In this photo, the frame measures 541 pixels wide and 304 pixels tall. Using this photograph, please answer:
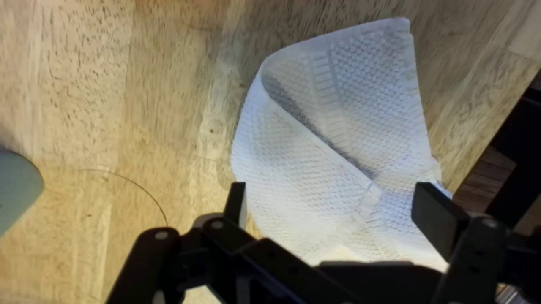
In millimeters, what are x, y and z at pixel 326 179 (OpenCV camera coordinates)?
(43, 20, 247)

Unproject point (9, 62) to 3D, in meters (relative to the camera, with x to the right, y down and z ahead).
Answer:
(-0.204, -0.071, 0.240)

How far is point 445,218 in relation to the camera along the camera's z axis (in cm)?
13.0

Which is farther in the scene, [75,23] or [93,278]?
[93,278]

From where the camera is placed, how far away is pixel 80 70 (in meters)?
0.241

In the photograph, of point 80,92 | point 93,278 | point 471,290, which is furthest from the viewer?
point 93,278

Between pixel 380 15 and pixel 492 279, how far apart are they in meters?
0.188

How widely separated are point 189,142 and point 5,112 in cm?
15.3

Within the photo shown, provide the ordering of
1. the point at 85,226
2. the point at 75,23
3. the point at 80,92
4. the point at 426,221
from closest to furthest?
the point at 426,221
the point at 75,23
the point at 80,92
the point at 85,226

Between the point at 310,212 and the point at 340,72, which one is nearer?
the point at 340,72

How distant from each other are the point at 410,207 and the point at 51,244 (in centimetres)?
35.2

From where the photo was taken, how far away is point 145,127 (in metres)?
0.260

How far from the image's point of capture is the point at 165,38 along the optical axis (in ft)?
0.750

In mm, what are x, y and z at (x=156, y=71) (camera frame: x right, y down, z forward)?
(-90, -64, 239)

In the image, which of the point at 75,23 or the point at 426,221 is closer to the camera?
the point at 426,221

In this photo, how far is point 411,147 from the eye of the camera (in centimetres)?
25.1

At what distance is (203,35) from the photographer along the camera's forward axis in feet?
0.743

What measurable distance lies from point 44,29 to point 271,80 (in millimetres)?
172

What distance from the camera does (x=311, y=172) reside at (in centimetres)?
24.4

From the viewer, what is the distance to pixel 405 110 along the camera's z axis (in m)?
0.240

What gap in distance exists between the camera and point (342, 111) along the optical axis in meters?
0.244

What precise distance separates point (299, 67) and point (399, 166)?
0.119m

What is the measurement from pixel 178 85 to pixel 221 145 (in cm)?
5.9
